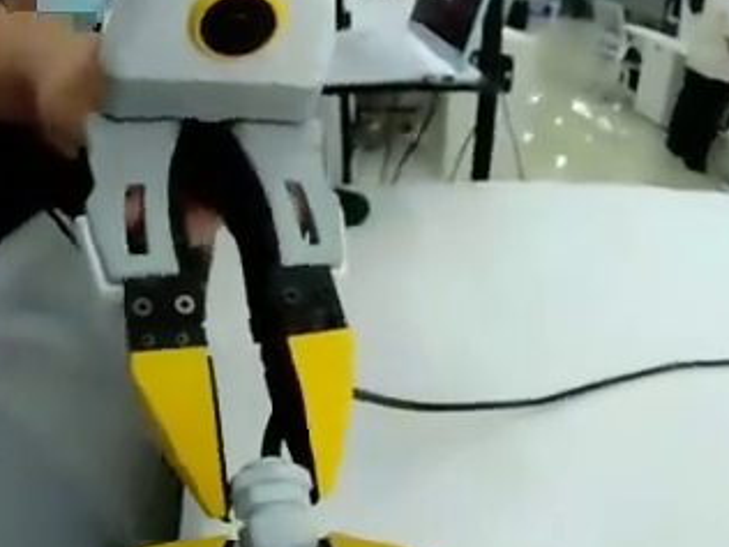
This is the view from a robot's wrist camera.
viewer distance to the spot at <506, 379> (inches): 14.9
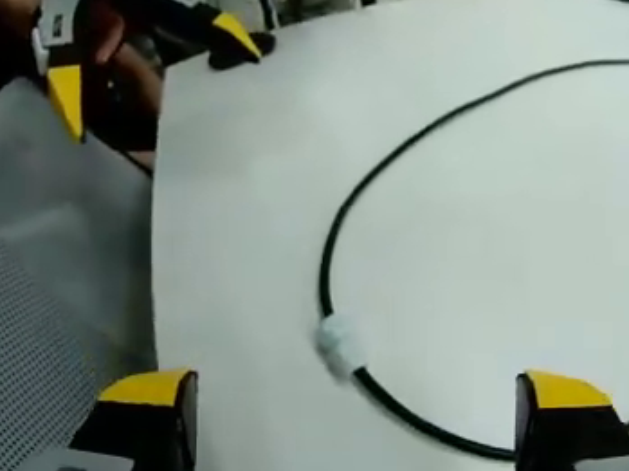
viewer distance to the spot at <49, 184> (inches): 10.1
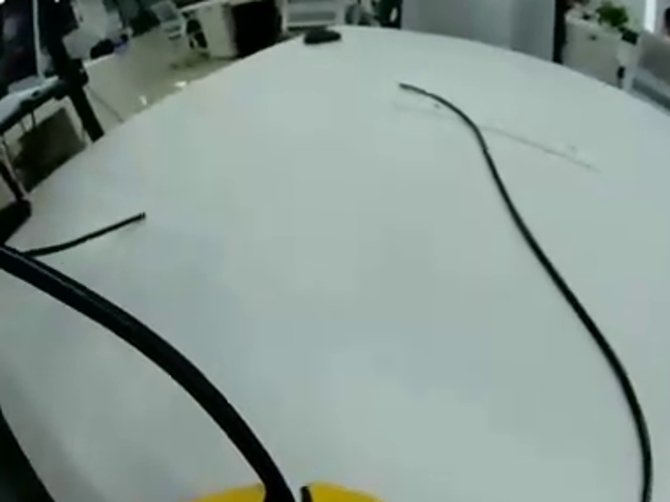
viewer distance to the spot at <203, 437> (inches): 7.4
